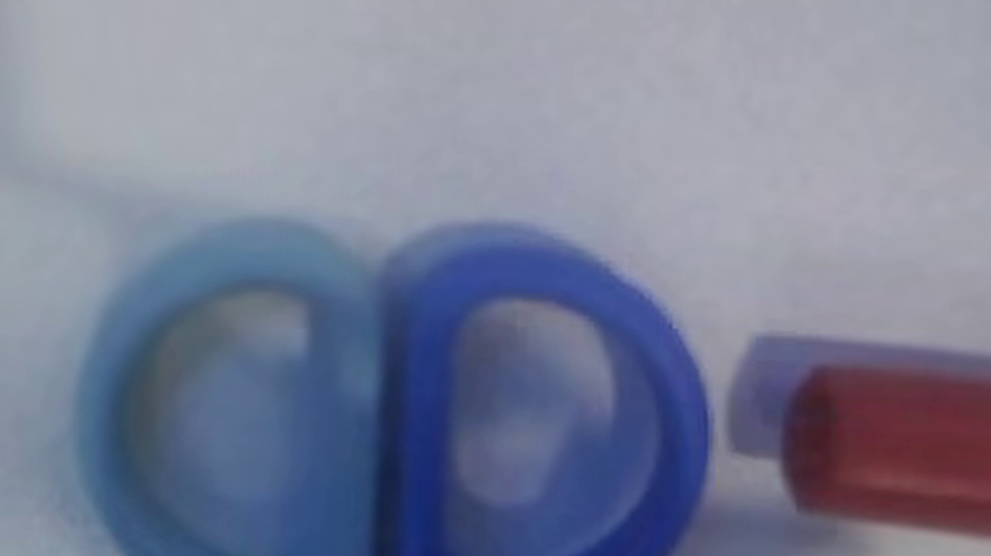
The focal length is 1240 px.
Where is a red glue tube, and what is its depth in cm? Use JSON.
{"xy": [916, 448], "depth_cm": 9.7}
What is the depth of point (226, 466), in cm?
10.8
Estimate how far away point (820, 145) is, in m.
0.100
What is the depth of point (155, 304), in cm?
10.3
